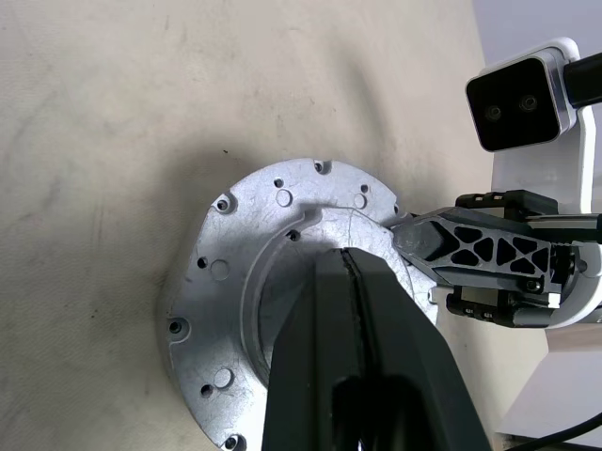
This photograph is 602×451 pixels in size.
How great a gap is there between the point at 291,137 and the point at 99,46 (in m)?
0.082

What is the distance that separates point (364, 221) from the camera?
12.2 cm

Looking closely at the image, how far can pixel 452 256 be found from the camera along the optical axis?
129mm

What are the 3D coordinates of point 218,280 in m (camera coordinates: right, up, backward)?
(-0.023, -0.014, -0.103)

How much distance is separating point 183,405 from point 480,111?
6.68 inches

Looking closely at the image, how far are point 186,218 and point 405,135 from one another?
0.600 ft

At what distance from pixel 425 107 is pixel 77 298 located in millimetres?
273

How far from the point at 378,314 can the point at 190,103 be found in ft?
0.333

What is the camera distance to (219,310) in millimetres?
103

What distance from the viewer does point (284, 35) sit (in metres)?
0.176

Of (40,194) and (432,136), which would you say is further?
(432,136)

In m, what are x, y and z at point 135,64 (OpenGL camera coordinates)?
(-0.052, 0.053, -0.116)

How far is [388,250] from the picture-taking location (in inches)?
4.98

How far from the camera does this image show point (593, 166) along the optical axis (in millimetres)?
154

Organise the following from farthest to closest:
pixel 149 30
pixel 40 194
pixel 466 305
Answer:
pixel 466 305
pixel 149 30
pixel 40 194

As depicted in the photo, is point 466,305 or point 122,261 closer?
point 122,261

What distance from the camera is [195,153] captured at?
0.417ft

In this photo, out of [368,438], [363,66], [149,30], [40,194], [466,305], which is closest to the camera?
[368,438]

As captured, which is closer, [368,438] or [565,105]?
[368,438]

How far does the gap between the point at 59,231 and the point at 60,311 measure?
0.066ft

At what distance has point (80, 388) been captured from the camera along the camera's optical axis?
3.59 inches

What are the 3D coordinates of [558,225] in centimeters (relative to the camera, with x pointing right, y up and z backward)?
(9.5, 0.2, -13.3)

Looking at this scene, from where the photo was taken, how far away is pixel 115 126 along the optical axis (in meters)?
0.108
